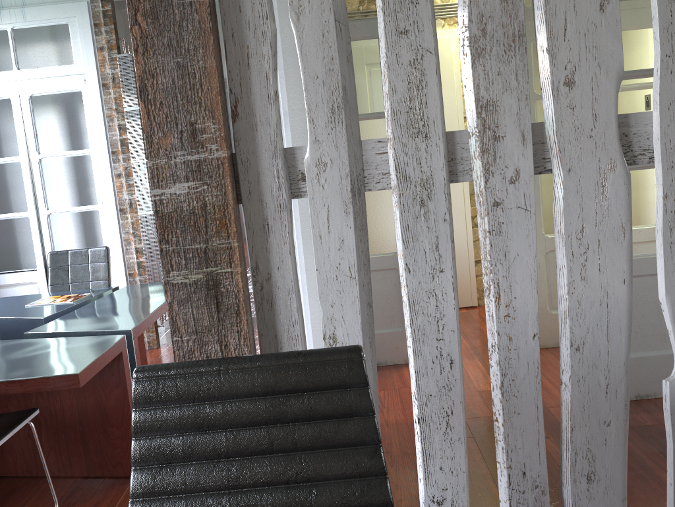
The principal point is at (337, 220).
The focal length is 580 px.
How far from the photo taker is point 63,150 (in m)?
4.84

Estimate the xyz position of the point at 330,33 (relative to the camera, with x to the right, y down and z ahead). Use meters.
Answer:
(-0.02, -0.41, 1.30)

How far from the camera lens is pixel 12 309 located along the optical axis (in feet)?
11.4

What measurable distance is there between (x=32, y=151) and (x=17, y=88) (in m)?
0.48

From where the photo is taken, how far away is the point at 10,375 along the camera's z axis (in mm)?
2233

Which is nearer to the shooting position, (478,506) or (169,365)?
(169,365)

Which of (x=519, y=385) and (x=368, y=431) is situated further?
(x=519, y=385)

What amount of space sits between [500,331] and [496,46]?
650 mm

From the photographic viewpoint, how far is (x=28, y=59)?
15.6 ft

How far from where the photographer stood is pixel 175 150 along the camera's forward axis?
128 centimetres

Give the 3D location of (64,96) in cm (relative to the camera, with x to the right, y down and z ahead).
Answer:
(-225, -102, 480)

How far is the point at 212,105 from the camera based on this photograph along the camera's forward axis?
1.27 meters

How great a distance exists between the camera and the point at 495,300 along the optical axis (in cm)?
136

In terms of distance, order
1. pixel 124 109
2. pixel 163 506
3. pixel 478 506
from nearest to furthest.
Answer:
pixel 163 506, pixel 478 506, pixel 124 109

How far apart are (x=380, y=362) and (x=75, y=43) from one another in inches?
128

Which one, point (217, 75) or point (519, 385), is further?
point (519, 385)

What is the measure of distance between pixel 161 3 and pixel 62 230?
4.18 m

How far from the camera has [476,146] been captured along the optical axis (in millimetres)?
1326

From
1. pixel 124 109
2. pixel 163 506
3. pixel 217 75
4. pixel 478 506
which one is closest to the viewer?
pixel 163 506

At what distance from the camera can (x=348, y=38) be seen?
51.6 inches

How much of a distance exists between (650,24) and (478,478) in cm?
288

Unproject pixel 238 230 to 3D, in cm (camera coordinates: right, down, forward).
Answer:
(-22, 2, 133)

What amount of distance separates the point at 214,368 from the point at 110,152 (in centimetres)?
386
